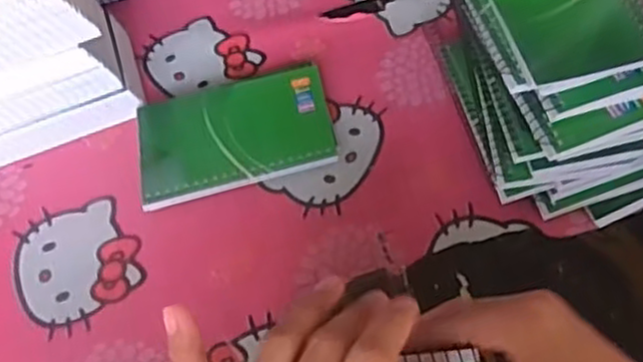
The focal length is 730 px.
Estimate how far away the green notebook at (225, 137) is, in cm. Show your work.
Edges: (139, 160), (328, 109)
True size: about 13.5 cm
Size in pixels = sqrt((328 - 139)^2 + (160 - 109)^2) = 196 px
Depth = focal length * true size / size in pixels = 730 * 13.5 / 196 = 50.3 cm
